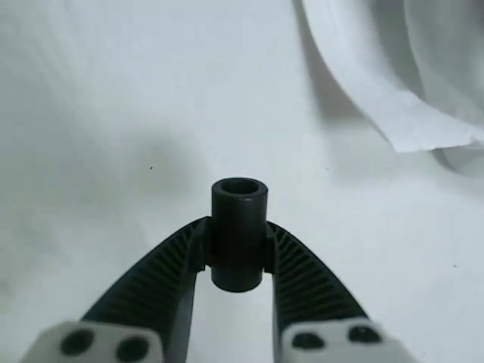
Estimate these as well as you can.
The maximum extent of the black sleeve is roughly 4.4 centimeters.
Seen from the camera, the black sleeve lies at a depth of 11.7 centimeters.
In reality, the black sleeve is 2.2 centimeters wide.
